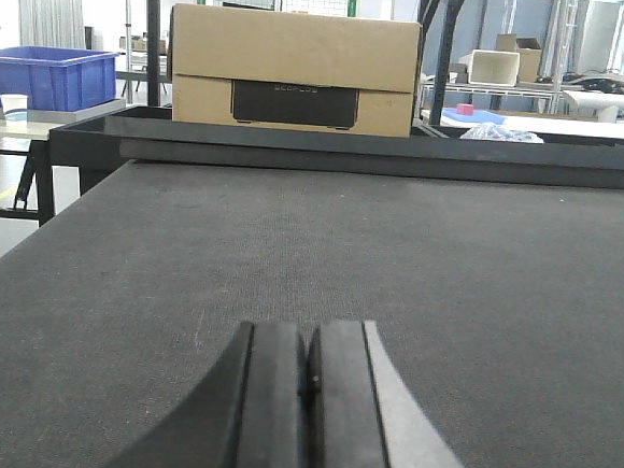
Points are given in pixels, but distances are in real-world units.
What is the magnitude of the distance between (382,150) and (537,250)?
379 mm

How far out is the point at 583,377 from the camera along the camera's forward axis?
425 mm

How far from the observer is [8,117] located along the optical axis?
136.0cm

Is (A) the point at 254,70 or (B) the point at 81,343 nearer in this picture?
(B) the point at 81,343

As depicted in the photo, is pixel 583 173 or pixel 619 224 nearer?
pixel 619 224

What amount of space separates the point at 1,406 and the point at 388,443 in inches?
13.53

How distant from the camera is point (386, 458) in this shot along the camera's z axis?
3.05 inches

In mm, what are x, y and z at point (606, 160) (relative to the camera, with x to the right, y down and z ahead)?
(555, -139, 1025)

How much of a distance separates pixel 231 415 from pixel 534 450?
31.7 cm

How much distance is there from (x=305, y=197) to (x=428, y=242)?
0.742ft

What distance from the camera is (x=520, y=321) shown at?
504 mm

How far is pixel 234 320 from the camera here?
0.460 meters

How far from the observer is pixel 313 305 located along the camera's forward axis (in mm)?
498

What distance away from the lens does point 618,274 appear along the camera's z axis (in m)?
0.633

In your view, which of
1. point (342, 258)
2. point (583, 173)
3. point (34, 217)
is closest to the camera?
point (342, 258)

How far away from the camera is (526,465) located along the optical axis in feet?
1.084

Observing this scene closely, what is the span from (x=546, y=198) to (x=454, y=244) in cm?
34.8

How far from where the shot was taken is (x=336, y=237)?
0.675 m

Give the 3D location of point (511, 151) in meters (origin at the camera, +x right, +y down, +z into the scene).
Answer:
(0.373, -0.156, 1.007)

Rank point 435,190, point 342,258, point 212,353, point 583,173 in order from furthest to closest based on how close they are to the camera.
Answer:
point 583,173
point 435,190
point 342,258
point 212,353

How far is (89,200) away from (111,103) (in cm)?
110.5

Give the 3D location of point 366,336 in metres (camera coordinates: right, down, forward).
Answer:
(0.011, 0.020, 0.107)
